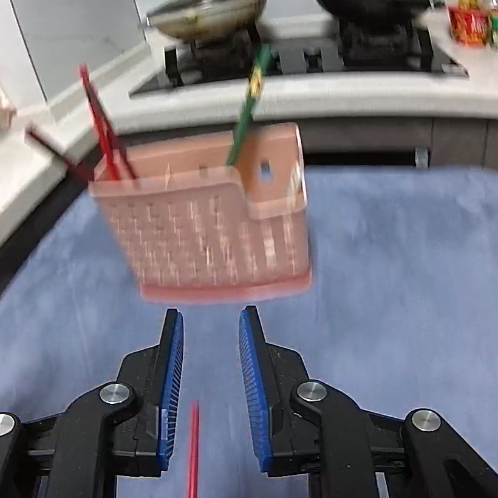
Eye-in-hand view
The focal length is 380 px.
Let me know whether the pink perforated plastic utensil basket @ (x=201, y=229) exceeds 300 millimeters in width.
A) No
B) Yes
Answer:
A
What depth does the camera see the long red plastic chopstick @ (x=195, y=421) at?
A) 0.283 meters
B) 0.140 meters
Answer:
A
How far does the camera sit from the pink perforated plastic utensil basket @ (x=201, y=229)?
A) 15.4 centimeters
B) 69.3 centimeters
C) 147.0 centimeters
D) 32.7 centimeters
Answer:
D
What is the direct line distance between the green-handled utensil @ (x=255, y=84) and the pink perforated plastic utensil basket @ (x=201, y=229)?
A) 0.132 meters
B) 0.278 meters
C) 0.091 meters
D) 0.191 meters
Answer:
A
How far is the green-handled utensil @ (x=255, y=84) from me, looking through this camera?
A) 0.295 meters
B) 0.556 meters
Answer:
A
